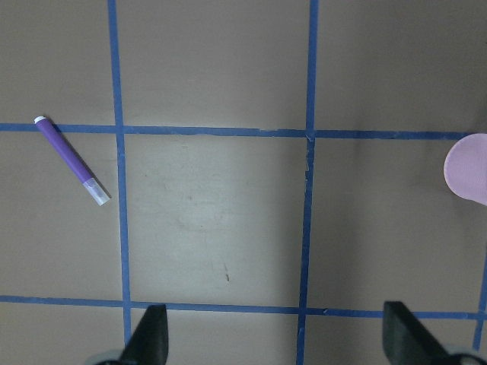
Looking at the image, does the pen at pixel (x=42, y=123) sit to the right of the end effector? No
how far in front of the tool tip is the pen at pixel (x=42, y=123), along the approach Around 29.1 cm
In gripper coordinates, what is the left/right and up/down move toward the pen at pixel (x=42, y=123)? Left: 26.8 cm, then up: 10.0 cm
